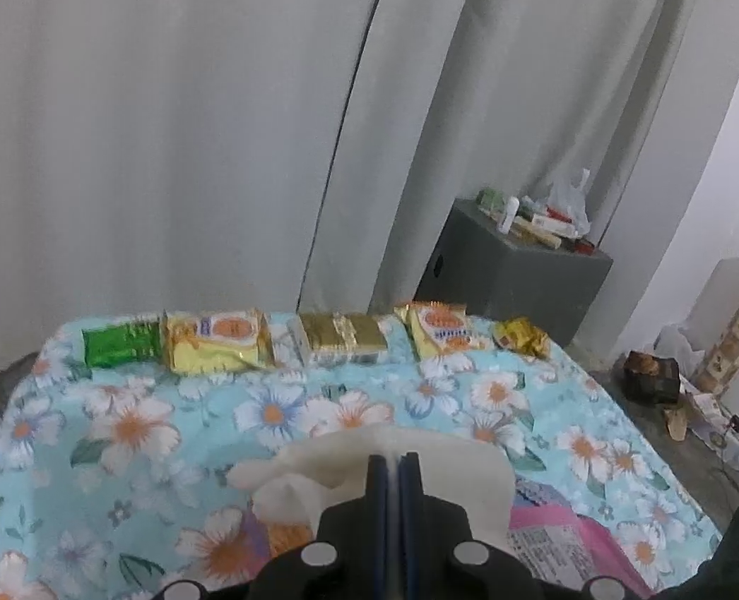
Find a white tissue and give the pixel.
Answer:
[456,466]

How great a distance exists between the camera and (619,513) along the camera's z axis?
11.61 inches

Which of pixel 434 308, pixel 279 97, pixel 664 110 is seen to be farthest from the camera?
pixel 664 110

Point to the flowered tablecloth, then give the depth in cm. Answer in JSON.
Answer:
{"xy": [138, 428], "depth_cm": 26.7}

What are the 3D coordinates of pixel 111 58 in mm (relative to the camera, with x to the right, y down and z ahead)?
(-507, -503, 656)

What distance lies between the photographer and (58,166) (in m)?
0.713

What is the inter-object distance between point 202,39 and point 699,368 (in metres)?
2.004

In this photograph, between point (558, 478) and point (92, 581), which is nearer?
point (92, 581)

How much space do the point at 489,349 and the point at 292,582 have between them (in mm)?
418

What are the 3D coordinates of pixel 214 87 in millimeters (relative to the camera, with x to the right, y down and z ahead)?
(-320, -451, 791)

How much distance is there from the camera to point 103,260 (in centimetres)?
86.6

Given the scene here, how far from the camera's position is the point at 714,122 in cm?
104.8

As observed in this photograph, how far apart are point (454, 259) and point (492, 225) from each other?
6.16 inches

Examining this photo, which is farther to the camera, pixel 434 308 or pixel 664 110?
pixel 664 110

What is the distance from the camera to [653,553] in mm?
260

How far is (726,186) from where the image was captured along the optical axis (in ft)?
3.940

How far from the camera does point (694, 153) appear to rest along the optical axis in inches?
44.82

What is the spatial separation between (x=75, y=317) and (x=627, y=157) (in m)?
1.859

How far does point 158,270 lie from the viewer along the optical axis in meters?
0.942
